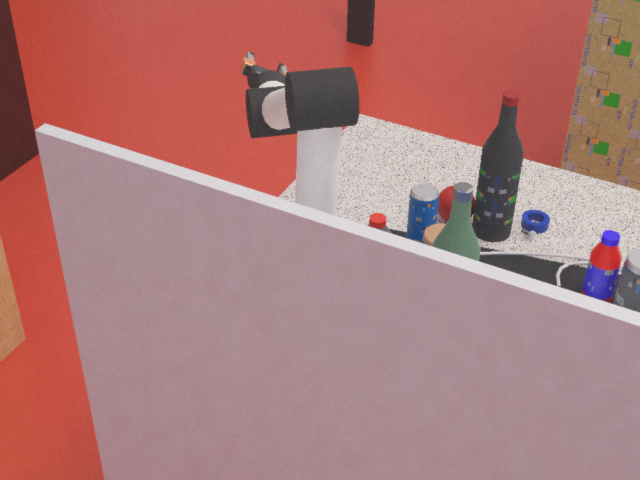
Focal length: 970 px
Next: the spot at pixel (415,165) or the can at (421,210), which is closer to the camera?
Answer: can at (421,210)
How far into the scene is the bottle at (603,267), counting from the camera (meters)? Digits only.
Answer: 1.66
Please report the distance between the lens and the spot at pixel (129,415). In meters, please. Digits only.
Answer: 1.53
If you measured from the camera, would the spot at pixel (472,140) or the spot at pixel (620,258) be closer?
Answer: spot at pixel (620,258)
